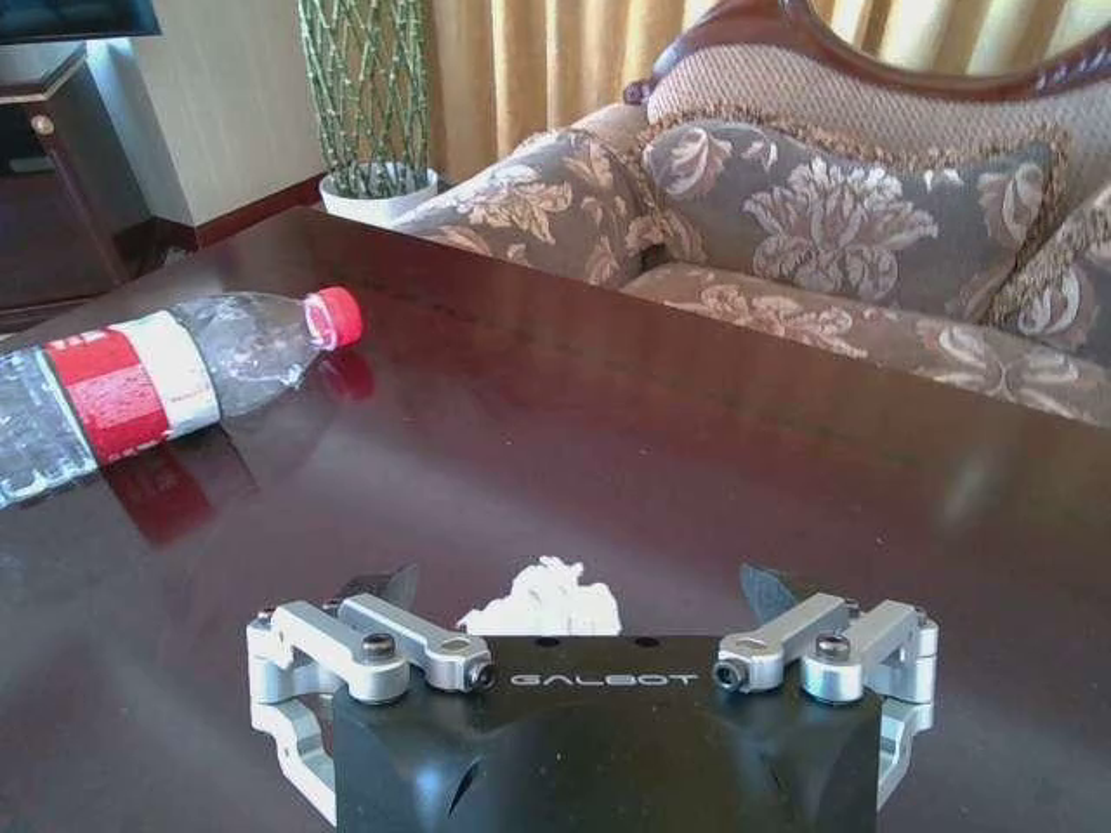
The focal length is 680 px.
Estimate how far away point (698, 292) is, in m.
1.232
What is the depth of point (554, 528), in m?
0.295
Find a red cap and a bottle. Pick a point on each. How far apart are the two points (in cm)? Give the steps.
Red cap: pixel (334, 316), depth ≈ 37.0 cm
Bottle: pixel (94, 398), depth ≈ 29.2 cm
Offset in the image plane ≈ 9.3 cm
Depth offset = 37.0 - 29.2 = 7.8 cm
Straight-line distance = √(offset in the image plane² + depth offset²) = √(9.3² + 7.8²) = 12.1 cm
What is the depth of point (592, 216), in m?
1.215
